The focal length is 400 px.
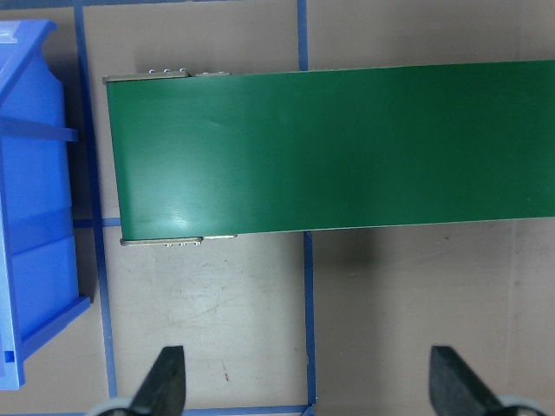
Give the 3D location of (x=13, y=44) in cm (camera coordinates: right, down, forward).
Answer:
(-24.5, -14.9, 36.5)

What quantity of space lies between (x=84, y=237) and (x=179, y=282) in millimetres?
121

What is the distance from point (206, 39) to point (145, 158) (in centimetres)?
15.6

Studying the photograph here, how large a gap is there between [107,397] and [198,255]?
0.210 m

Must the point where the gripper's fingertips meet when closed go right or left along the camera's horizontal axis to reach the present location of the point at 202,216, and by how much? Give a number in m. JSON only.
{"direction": "left", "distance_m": 0.088}

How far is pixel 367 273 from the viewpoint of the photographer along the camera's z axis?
0.470m

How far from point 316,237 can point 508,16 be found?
32.2cm

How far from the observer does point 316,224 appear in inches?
15.28

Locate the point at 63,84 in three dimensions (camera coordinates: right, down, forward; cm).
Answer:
(-24.0, -13.6, 44.2)

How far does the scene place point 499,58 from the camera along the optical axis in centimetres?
44.3

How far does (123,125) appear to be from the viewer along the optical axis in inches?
14.80

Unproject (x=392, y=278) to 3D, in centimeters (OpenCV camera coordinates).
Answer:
(13.0, 8.4, 47.1)

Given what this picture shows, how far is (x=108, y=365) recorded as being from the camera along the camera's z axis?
1.573 ft

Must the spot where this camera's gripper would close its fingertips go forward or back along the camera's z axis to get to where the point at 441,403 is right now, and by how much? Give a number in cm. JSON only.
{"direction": "back", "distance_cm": 2.5}

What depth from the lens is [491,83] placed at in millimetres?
377

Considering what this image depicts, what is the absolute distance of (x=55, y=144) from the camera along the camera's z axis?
41.7 cm

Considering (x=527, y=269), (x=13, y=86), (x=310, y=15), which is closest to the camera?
(x=13, y=86)

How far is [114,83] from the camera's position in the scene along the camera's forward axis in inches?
14.60

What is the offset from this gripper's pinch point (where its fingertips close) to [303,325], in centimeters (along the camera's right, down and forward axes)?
(1.5, 8.2, 31.6)

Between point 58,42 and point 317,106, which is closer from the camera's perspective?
point 317,106

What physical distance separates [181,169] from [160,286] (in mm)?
162

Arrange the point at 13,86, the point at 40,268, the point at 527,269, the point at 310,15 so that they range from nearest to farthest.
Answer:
the point at 13,86, the point at 40,268, the point at 310,15, the point at 527,269

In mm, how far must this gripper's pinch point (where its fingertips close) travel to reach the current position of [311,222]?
232

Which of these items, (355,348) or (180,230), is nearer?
(180,230)

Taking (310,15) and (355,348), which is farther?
(355,348)

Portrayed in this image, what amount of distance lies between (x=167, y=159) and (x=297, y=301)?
22.1 cm

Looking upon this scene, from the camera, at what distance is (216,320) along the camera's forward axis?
474 mm
